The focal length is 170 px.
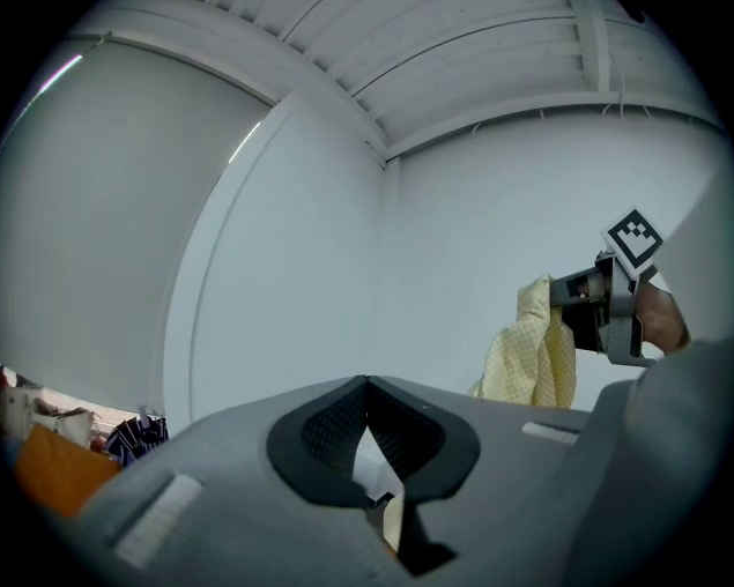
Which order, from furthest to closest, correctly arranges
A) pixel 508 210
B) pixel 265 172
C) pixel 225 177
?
pixel 508 210
pixel 265 172
pixel 225 177

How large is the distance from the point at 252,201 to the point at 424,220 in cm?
101.7

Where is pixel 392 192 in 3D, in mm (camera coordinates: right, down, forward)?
(207, -829, 1300)

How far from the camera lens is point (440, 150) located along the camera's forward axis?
1.151 metres

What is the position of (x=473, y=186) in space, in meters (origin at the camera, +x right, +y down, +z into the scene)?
(0.690, -0.697, 0.922)

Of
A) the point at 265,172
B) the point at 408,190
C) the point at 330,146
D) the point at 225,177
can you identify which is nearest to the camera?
the point at 225,177

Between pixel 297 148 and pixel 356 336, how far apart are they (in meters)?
1.148

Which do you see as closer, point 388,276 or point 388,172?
point 388,276

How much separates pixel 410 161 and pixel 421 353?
5.259 ft

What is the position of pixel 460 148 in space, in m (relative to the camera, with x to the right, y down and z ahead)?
(0.732, -1.142, 1.030)

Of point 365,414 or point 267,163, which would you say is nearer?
point 365,414

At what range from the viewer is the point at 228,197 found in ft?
1.738

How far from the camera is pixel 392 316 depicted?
41.54 inches

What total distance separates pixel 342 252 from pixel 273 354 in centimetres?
64.3

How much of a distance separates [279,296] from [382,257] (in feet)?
2.443

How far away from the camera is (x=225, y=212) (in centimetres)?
52.7

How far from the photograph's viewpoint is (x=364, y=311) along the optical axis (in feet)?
3.603

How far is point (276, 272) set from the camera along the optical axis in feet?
2.287

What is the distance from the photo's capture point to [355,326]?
3.377ft

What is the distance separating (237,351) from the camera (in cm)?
55.5

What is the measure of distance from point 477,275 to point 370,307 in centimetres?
67.1

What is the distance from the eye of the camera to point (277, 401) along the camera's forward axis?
71 mm

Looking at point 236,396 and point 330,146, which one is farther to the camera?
point 330,146
